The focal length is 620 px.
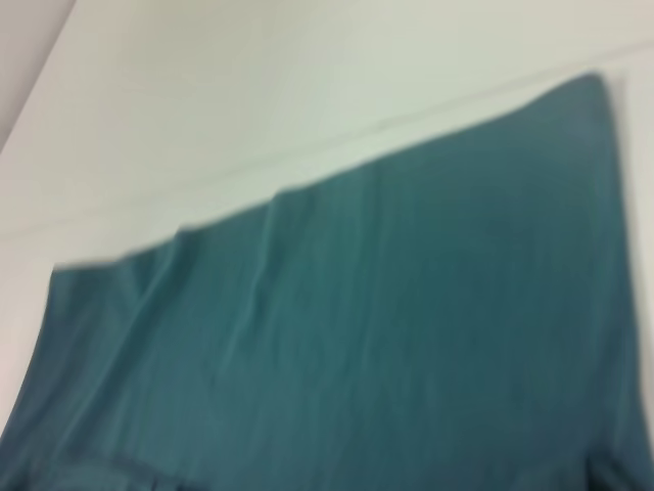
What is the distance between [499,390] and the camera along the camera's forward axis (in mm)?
308

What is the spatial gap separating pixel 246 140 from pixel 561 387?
0.362m

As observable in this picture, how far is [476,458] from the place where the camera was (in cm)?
30.0

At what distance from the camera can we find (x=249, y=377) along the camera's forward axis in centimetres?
41.5

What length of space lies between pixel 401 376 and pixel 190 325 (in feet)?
0.649

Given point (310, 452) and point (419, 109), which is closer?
point (310, 452)

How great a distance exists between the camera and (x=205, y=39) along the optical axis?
0.711 metres

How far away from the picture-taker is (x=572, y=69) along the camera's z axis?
37.9 centimetres

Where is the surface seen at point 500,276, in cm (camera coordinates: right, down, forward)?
(9.1, 1.5, 33.7)

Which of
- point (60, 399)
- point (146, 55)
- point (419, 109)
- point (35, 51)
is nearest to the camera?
point (419, 109)

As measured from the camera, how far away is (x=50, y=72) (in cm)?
99.3

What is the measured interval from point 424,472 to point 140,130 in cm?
52.6

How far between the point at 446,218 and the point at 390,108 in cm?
12.1

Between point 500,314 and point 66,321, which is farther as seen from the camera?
point 66,321

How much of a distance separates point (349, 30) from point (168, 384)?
0.333 m

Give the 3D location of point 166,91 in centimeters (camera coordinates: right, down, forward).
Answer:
(-18.9, -17.9, 70.8)

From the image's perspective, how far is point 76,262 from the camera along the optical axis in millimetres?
632

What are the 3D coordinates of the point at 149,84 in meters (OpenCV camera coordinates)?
(-0.218, -0.196, 0.743)

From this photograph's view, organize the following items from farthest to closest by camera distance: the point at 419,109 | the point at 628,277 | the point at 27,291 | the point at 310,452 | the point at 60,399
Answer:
the point at 27,291, the point at 60,399, the point at 419,109, the point at 310,452, the point at 628,277

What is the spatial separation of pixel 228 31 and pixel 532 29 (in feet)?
1.245

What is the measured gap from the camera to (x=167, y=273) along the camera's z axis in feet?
1.735

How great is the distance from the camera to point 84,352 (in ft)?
1.743

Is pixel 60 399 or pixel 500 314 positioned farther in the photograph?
pixel 60 399
